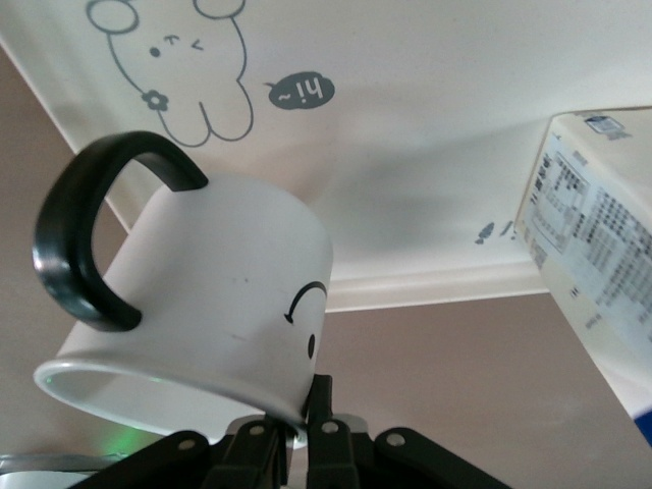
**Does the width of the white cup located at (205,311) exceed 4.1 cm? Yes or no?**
Yes

